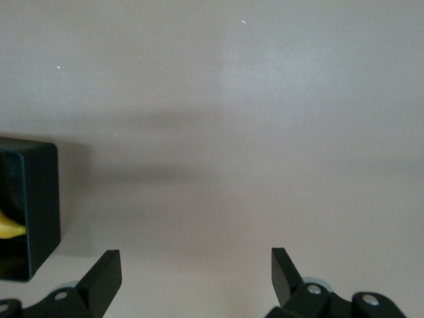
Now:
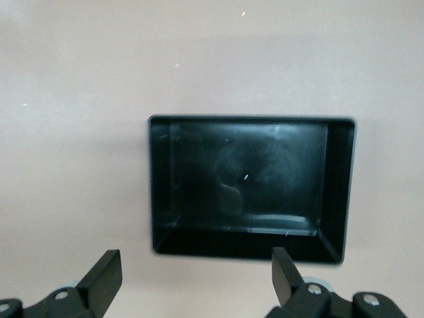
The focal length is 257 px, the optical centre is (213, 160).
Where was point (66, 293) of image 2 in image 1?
on the gripper
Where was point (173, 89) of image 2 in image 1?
[238, 49]
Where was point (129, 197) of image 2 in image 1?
[183, 172]
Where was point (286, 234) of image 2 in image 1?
hidden
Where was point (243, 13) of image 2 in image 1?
out of view
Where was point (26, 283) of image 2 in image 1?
[65, 266]
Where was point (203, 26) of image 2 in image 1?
out of view
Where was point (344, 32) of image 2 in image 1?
out of view
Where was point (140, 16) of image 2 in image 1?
out of view
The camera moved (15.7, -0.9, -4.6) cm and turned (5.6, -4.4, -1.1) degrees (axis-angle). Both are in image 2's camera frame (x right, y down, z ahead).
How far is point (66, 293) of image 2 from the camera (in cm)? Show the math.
Same point in image 1: it moves with the camera, so can't triangulate
Depth ≈ 10.4 cm
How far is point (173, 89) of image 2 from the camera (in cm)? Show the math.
Same point in image 1: (238, 49)
Lens distortion: small
Corrected for the turn = (238, 49) rotated by (-5.6, 4.4, 1.1) degrees = (259, 77)
Disparity in x = 259 - 173 = 86 px
Pixels from centre = 259 - 213 = 46 px
Depth = (focal length * move right - pixels from centre * move ahead) / disparity = (257 * 15.7 - 46 * (-4.6)) / 86 = (4034.9 - (-211.6)) / 86 = 4246.5 / 86 = 49.4 cm
